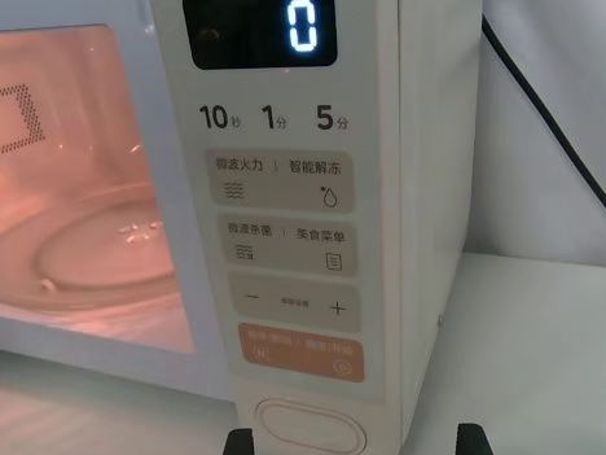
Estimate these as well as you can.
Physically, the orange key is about 0.058 m in length.
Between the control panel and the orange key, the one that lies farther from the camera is the orange key.
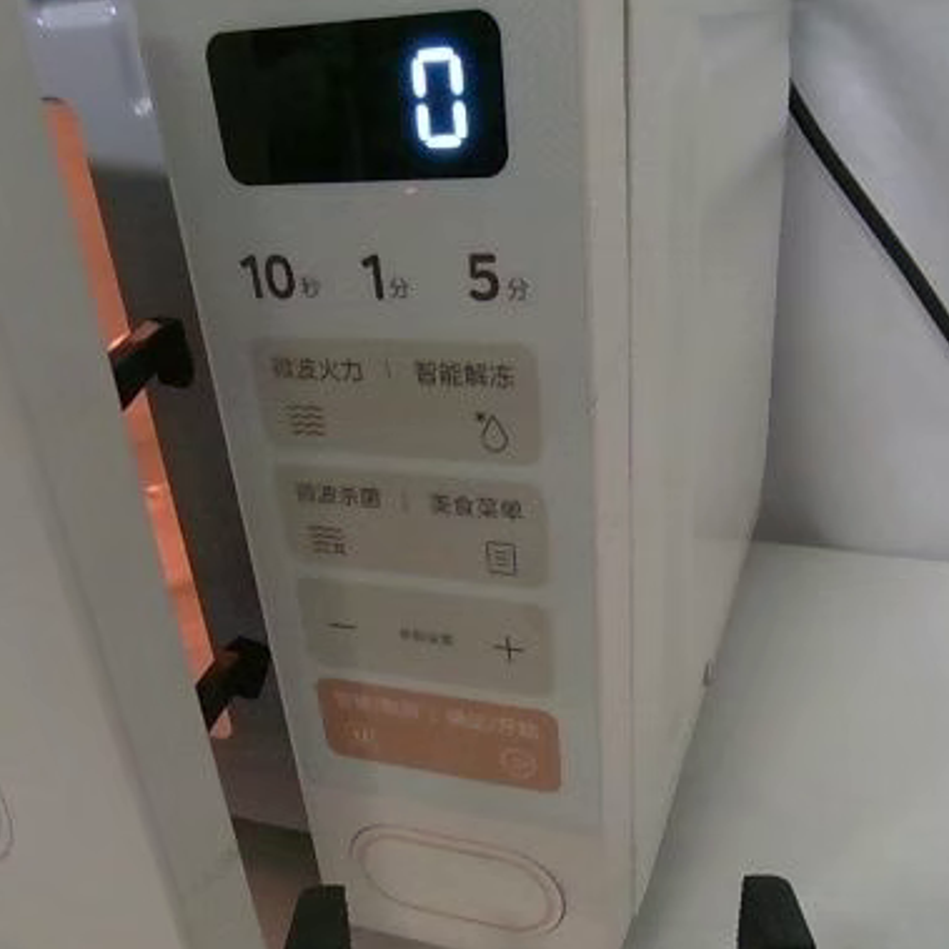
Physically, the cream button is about 0.056 m in length.
